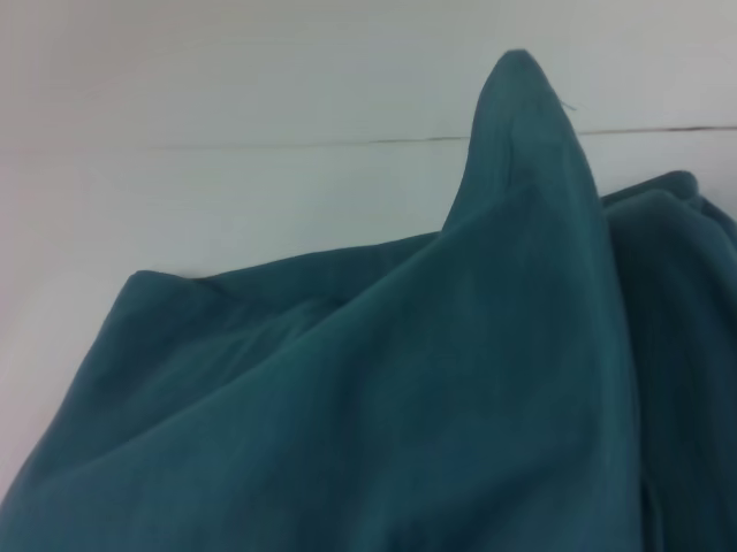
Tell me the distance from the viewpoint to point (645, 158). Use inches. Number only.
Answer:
11.6
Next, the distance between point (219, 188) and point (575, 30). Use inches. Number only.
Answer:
8.1
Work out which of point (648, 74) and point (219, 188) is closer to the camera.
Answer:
point (648, 74)
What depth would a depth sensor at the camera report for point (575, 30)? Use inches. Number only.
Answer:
14.0
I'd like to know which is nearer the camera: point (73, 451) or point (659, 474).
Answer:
point (659, 474)
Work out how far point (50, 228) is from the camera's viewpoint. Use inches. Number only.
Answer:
16.9
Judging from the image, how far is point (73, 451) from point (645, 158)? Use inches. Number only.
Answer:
10.9
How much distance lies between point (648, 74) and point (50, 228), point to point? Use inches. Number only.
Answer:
13.6
